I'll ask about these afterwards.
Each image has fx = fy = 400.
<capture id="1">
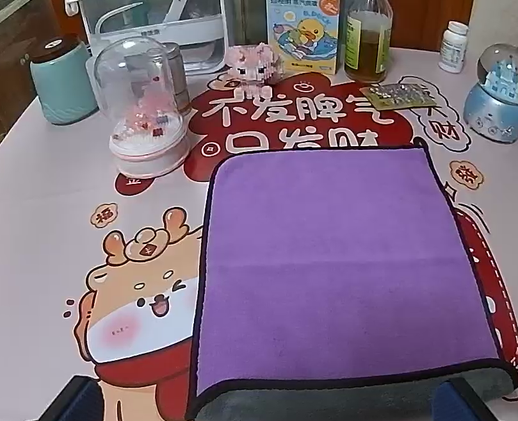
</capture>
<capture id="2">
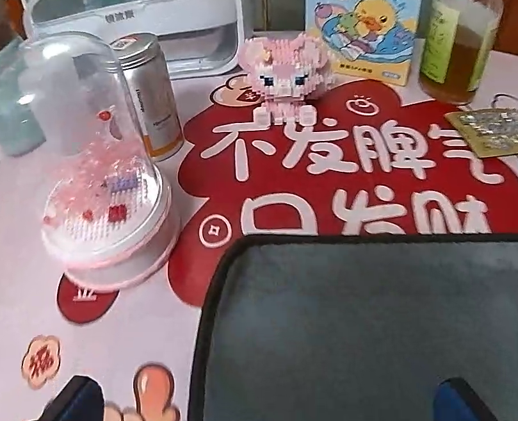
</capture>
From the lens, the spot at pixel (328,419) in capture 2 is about 8 in away.
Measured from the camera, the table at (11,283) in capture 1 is 16 in away.
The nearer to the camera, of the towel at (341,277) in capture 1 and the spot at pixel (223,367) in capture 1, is the spot at pixel (223,367) in capture 1.
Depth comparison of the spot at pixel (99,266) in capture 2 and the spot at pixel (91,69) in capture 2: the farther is the spot at pixel (99,266) in capture 2.
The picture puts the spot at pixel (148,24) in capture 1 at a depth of 24 in.
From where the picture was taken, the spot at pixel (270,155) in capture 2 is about 14 in away.
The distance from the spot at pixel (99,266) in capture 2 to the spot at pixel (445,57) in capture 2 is 15 in.
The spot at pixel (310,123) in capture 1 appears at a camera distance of 22 in.
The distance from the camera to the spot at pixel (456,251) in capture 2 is 11 in.
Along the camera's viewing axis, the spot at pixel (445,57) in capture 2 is 14 in out.
